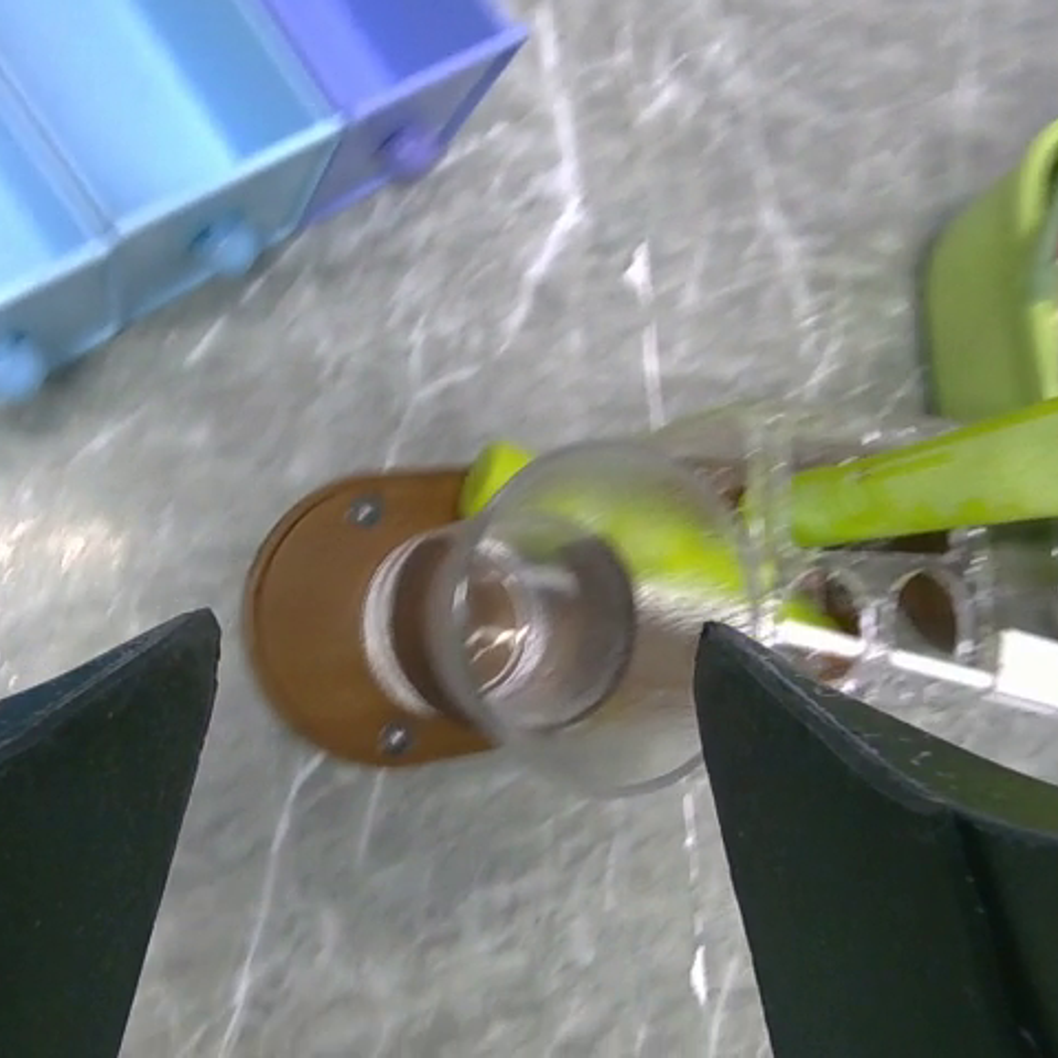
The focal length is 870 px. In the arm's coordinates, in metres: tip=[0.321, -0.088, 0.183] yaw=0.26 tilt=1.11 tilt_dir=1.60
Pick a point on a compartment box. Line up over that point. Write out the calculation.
Compartment box: at (391, 45)
Spot straight below the gripper: (289, 660)
Gap right in the picture ≈ 0.026 m
Gap up in the picture ≈ 0.232 m
Picture right, in the arm's axes = (cos(yaw), sin(yaw)) = (cos(0.26), sin(0.26)) = (0.966, 0.257)
Picture up, in the arm's axes = (-sin(yaw), cos(yaw)) = (-0.257, 0.966)
Move = gap right * picture right + gap up * picture up = 0.026 * (0.966, 0.257) + 0.232 * (-0.257, 0.966) = (-0.035, 0.231) m
Target = tip + move = (0.321, -0.088) + (-0.035, 0.231) = (0.286, 0.143) m
Distance to move = sqrt((-0.035)^2 + 0.231^2) = 0.234 m
Lined up before moving (within 0.02 m)? 0.234 >= 0.02, so no
